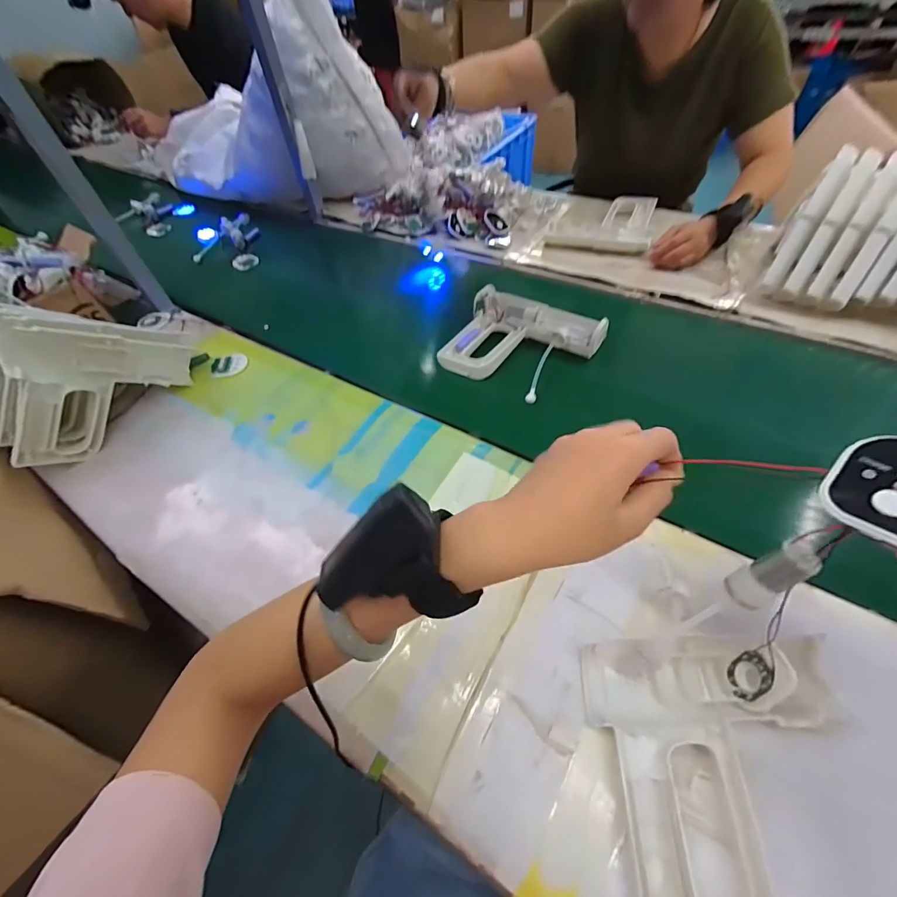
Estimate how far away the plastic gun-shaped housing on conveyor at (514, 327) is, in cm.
63.0
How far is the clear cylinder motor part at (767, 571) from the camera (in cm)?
27.6
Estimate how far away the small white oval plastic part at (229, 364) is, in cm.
65.2
